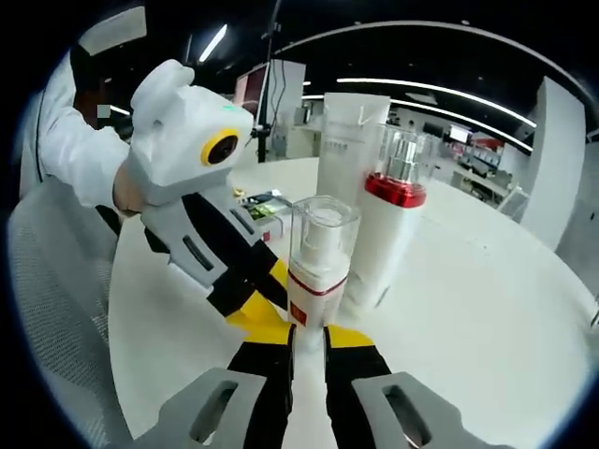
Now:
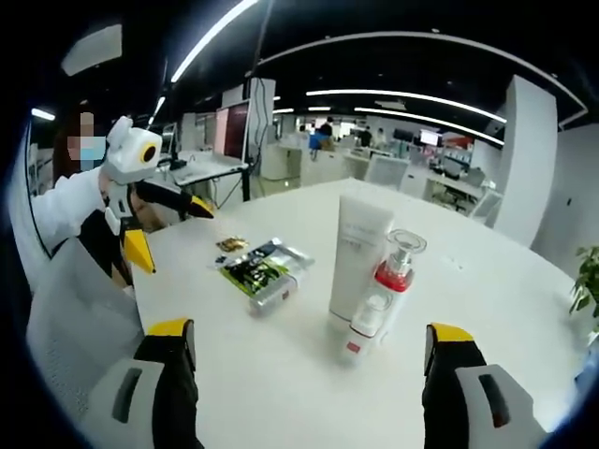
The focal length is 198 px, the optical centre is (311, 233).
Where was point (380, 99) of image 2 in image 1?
[411, 91]
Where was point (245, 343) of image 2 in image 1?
hidden
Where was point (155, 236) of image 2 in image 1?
hidden
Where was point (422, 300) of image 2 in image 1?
[438, 271]
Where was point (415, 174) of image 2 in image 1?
[442, 165]
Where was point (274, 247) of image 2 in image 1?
[272, 197]
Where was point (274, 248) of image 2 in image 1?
[271, 198]
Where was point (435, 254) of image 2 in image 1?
[456, 230]
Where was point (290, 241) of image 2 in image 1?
[292, 195]
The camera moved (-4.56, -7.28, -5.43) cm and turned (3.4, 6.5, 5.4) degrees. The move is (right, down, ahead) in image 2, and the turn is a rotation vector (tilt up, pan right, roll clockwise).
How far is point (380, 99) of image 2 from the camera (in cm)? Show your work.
Same point in image 1: (411, 91)
Lens distortion: too large to triangulate
Depth by eye ≈ 425.0 cm
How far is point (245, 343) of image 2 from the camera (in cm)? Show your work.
Same point in image 1: hidden, so can't triangulate
Depth by eye ≈ 22.9 cm
